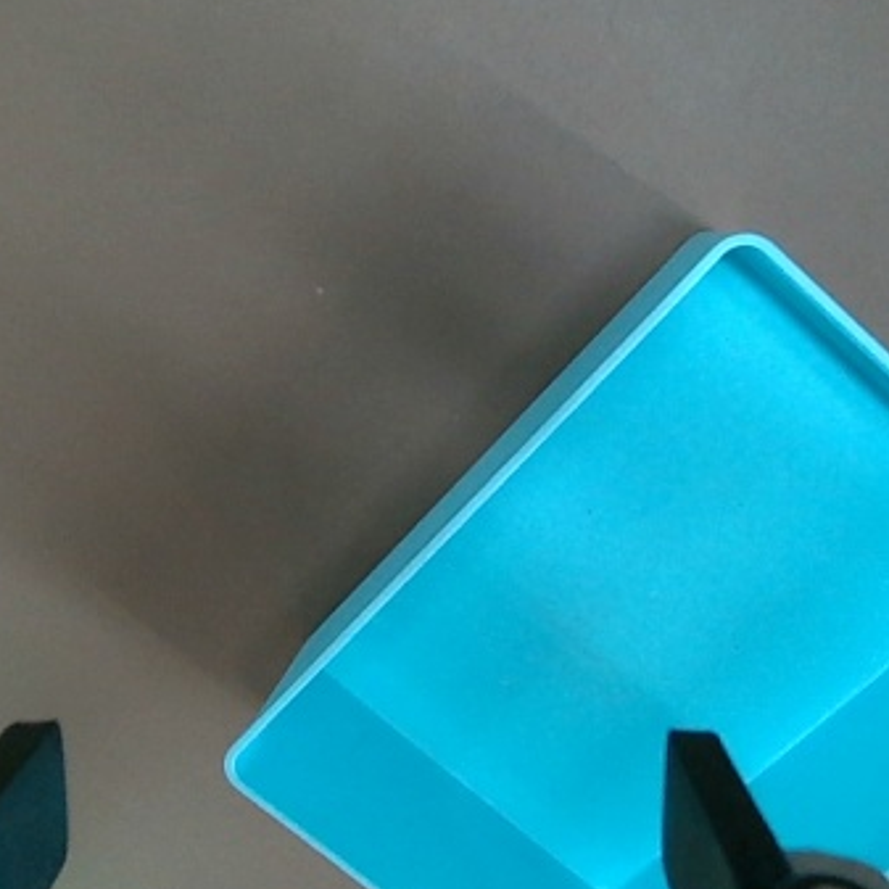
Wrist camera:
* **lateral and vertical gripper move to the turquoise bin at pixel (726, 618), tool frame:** 155mm right and 95mm down
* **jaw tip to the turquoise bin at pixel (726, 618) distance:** 376mm
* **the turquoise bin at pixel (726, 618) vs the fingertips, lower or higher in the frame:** higher
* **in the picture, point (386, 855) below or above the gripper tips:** below
